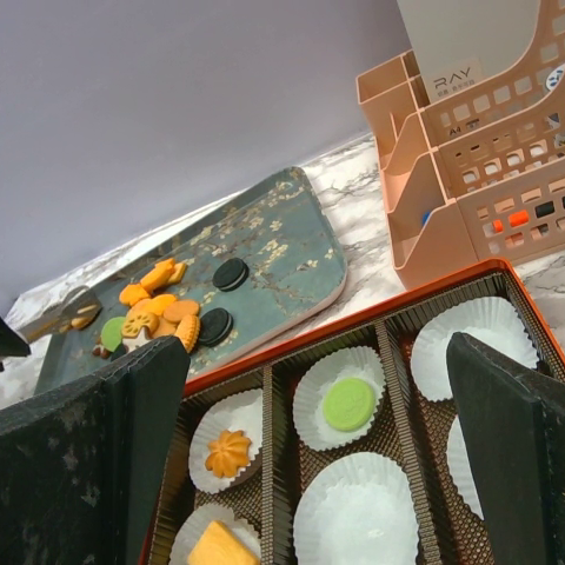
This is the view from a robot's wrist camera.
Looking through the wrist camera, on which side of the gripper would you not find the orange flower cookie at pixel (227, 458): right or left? right
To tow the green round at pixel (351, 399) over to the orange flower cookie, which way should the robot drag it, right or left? left
